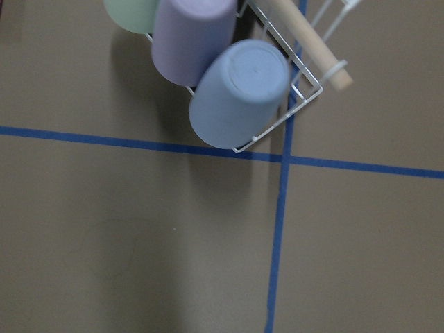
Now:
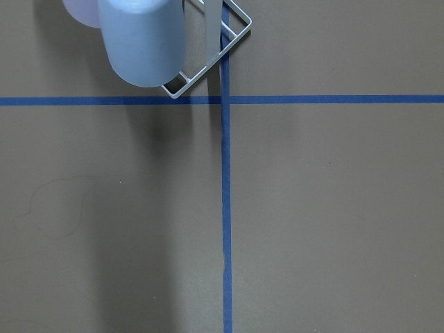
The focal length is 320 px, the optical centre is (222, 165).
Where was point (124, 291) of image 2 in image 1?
[140, 307]
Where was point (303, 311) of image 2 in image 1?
out of view
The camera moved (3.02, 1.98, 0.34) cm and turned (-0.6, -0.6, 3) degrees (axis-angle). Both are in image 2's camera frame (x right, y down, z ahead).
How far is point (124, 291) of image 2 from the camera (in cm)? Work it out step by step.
Match in image 1: (140, 307)
Lens distortion: small
With the camera's turn undone = (140, 307) rotated by (0.6, 0.6, -3) degrees = (151, 307)
Shift in x = 151 - 124 = 27 px
Pixels from centre = 151 - 222 = -71 px
Depth = (focal length · move right - pixels from centre · move ahead) / shift = (320 · 3.02 - (-71) · 0.34) / 27 = (966.4 - (-24.14)) / 27 = 990.54 / 27 = 36.7 cm
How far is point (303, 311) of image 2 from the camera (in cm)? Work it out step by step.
Match in image 1: out of view, so can't triangulate
Depth ≈ 37.8 cm
